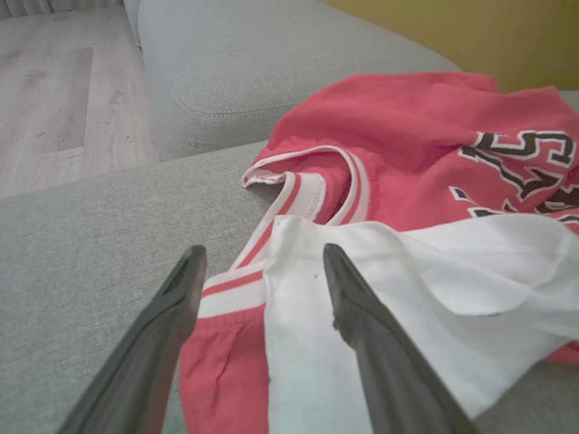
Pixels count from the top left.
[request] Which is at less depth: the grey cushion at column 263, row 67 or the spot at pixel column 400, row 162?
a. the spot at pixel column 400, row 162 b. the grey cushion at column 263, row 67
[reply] a
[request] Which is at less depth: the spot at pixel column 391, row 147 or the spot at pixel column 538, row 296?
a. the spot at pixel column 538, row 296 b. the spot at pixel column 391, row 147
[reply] a
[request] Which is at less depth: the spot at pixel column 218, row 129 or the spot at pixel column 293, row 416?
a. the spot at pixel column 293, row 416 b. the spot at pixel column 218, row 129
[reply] a
